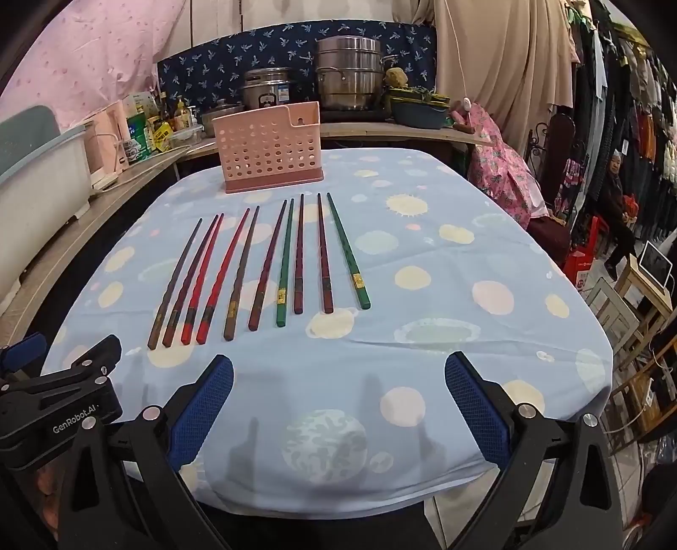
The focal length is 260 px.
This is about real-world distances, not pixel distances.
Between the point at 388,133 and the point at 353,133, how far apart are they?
11.5cm

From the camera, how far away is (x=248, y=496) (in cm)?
11.3

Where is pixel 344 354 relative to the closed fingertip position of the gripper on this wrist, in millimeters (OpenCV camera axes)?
(2, 15, 62)

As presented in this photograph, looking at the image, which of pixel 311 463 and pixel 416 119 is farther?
pixel 416 119

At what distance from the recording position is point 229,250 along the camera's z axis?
29.3 centimetres

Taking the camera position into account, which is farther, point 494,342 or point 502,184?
point 502,184

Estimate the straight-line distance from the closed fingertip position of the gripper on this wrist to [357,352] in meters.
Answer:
0.065

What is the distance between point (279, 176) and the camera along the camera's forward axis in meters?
0.433

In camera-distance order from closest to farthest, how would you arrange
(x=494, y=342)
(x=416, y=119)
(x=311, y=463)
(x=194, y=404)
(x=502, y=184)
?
(x=194, y=404)
(x=311, y=463)
(x=494, y=342)
(x=416, y=119)
(x=502, y=184)

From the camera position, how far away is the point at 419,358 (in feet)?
0.603

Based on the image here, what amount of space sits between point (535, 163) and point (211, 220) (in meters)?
1.575

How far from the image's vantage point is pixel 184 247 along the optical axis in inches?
12.33

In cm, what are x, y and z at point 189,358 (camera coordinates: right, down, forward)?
(-12.6, 6.2, 18.8)

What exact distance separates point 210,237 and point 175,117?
1.040 metres

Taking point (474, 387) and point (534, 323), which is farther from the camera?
point (534, 323)

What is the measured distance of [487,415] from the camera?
0.070 metres

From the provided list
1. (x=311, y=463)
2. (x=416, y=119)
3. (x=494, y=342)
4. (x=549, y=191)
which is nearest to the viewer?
(x=311, y=463)

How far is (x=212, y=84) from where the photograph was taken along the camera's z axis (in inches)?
36.62

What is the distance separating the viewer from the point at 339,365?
18.4cm

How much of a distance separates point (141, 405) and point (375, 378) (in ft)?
0.623

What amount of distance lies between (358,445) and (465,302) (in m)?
0.156

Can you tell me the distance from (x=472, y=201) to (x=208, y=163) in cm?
78.5

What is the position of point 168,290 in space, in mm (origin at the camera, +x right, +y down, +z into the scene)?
(-193, 7, 249)

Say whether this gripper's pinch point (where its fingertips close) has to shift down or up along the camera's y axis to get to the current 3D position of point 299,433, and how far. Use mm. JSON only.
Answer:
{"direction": "down", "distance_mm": 57}

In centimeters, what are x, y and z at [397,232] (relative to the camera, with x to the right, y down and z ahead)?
(6.9, -6.4, 31.1)

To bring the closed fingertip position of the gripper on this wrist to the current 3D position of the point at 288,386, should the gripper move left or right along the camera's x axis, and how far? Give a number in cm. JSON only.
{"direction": "left", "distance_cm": 3.7}

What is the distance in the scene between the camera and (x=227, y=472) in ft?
0.402
